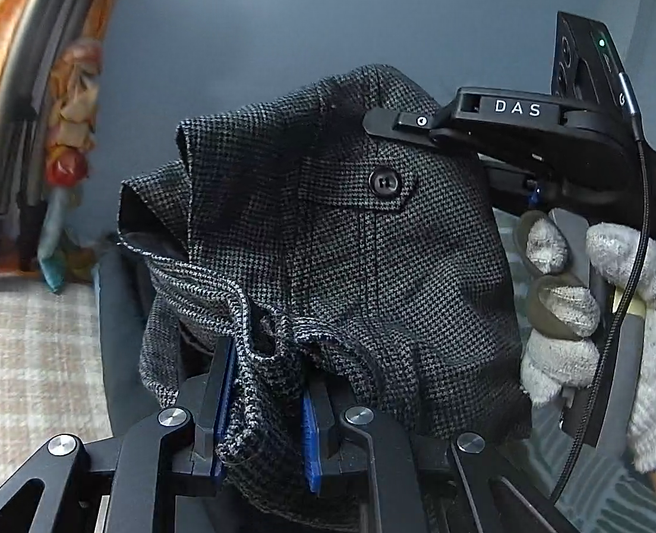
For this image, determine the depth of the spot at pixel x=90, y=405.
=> The spot at pixel x=90, y=405 sits about 18.7 cm away.
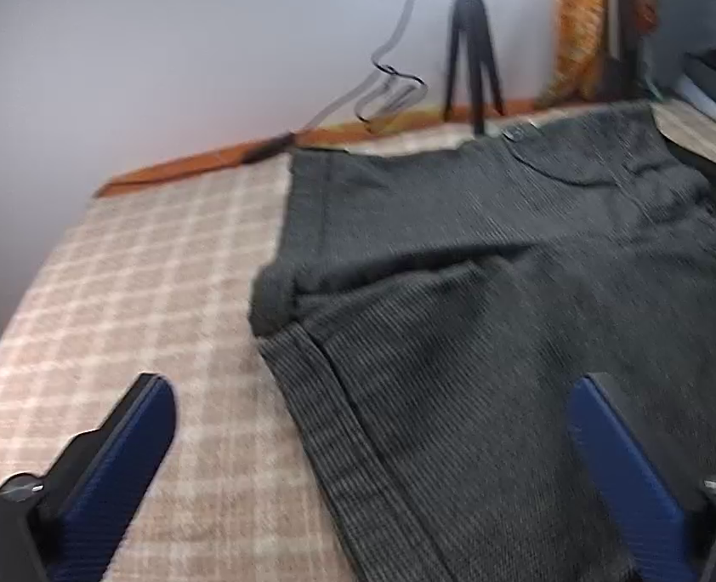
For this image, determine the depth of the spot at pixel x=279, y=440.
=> The spot at pixel x=279, y=440 sits about 26.7 cm away.
